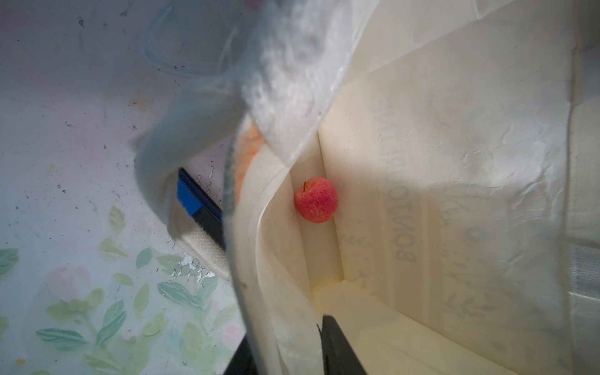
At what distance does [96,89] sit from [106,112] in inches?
0.92

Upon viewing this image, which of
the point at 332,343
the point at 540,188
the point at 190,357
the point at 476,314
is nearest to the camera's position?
the point at 332,343

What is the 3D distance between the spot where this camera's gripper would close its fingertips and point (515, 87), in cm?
20.3

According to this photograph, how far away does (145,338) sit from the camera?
0.908 ft

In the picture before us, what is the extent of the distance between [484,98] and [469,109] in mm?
12

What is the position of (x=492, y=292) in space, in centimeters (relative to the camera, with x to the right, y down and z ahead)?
(17.9, 8.0, 18.8)

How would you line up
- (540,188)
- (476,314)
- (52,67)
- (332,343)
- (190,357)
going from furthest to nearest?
1. (190,357)
2. (52,67)
3. (476,314)
4. (540,188)
5. (332,343)

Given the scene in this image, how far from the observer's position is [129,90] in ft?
0.793

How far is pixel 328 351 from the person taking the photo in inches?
3.00

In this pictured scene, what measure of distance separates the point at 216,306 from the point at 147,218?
149mm

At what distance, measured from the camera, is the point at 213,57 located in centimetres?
26.8

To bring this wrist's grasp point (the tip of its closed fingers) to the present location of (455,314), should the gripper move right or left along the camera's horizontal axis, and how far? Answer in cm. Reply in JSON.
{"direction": "right", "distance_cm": 16.1}

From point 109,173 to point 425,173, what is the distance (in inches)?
14.04

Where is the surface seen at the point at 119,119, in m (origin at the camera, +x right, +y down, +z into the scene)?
(-0.202, -0.085, 0.242)

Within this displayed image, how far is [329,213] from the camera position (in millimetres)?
278

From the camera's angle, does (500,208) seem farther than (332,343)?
Yes

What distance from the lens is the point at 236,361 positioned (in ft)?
0.210

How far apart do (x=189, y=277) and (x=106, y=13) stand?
0.989 feet

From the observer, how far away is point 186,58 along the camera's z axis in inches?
10.14

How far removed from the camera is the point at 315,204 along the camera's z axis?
272mm

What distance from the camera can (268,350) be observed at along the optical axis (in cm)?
6.6

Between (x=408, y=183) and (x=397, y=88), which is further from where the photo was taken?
(x=408, y=183)

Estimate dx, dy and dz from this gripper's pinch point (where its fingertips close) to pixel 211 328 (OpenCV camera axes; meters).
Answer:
(-0.120, 0.126, 0.211)

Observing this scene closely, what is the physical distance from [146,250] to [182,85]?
20.0 cm

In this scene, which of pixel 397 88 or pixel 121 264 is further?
pixel 121 264

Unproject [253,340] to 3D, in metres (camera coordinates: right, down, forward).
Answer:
(-0.012, 0.039, 0.062)

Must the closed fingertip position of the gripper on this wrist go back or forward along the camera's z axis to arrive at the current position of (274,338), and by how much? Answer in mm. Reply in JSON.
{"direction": "back", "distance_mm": 20}
